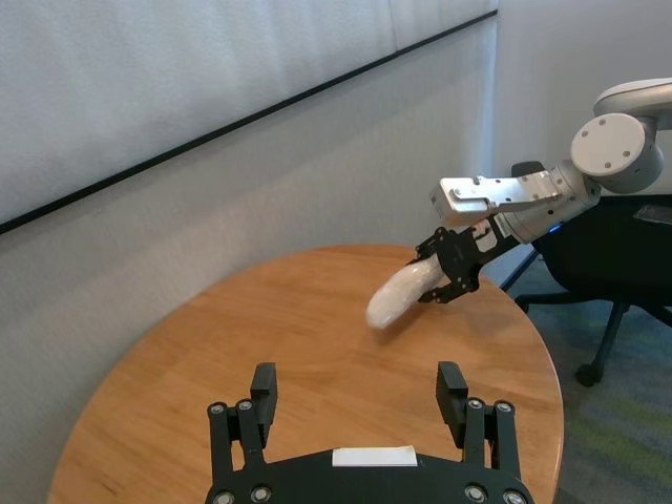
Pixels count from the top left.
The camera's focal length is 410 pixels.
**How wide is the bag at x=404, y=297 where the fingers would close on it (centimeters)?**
Roughly 4.3 centimeters.

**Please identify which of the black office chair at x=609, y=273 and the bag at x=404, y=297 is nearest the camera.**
The bag.

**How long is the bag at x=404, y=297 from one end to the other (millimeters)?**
Roughly 116 millimeters.

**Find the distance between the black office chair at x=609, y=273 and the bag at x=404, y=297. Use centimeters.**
Roughly 74.9 centimeters.

